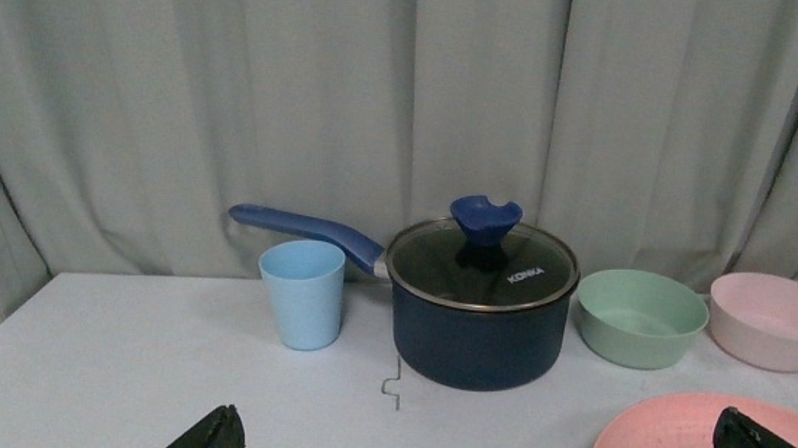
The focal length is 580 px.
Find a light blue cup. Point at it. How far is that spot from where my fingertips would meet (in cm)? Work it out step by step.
Where the fingertips would meet: at (464, 411), depth: about 10.2 cm
Light blue cup: at (300, 309), depth: about 51.2 cm
Forward = object depth - fingertip depth = 51.2 - 10.2 = 41.0 cm
Right of the fingertips: about -10.9 cm
Down from the fingertips: about -0.4 cm
Straight-line distance = sqrt(forward^2 + right^2 + down^2) = sqrt(41.0^2 + (-10.9)^2 + (-0.4)^2) = 42.4 cm
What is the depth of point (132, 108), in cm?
51.4
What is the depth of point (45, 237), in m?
0.620
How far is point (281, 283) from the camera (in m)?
0.496
